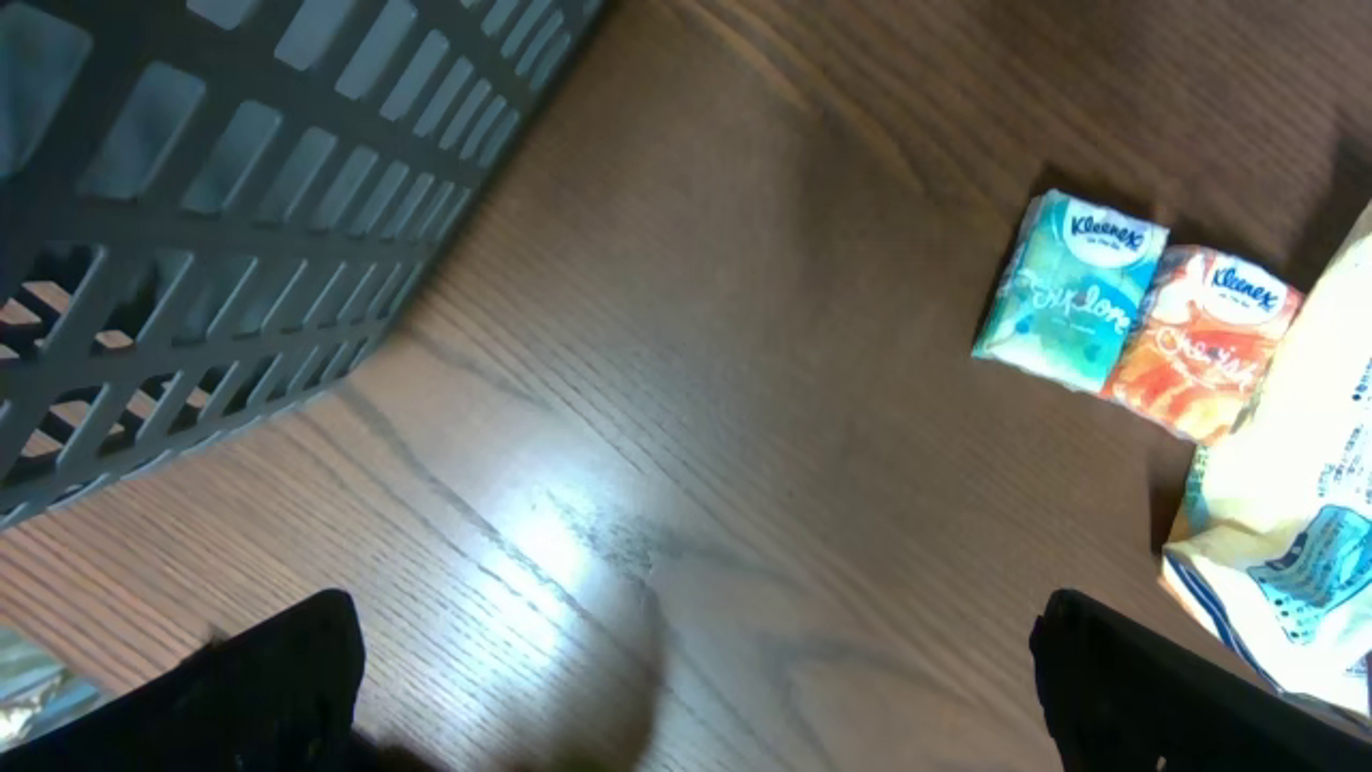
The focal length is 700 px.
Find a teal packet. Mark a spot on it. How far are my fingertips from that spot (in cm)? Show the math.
Where the fingertips would meet: pixel (685, 633), depth ~ 9.5 cm
Teal packet: pixel (1087, 249), depth ~ 28.4 cm
Ahead = object depth - fingertip depth = 28.4 - 9.5 = 18.9 cm
Right of the fingertips ~ 16.3 cm
Down from the fingertips ~ -9.0 cm
Straight-line distance = sqrt(ahead**2 + right**2 + down**2) = sqrt(18.9**2 + 16.3**2 + (-9.0)**2) = 26.5 cm
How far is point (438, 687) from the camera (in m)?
0.353
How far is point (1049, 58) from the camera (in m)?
0.306
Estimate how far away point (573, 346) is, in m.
0.332
